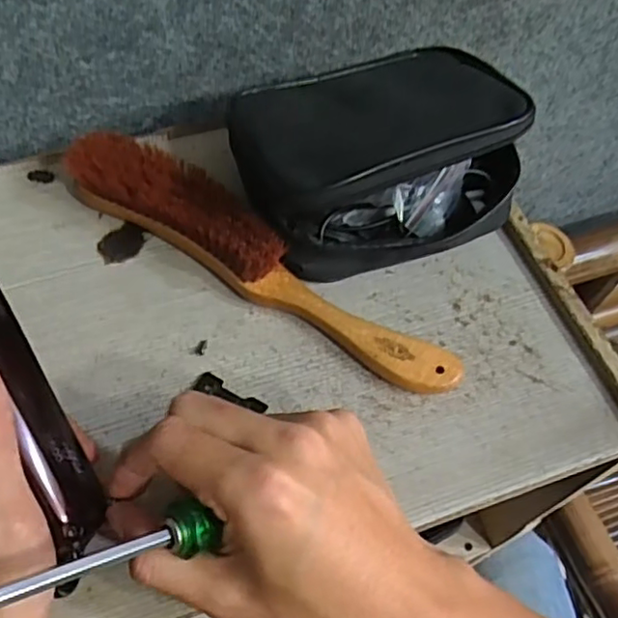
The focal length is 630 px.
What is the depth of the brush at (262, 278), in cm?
37.1
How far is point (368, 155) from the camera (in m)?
0.34
